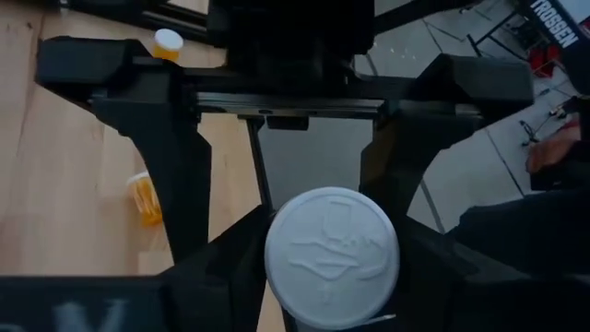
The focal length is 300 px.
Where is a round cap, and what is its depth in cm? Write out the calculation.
Position in the image: (330, 249)
Edges: (265, 258), (398, 258)
Span in the image = 398 - 265 = 133 px
True span ~ 3.8 cm
Depth = focal length * true span / span in the image = 300 * 3.8 / 133 = 8.6 cm
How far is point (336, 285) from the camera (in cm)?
8.6
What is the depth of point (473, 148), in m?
3.275
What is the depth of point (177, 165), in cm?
11.9
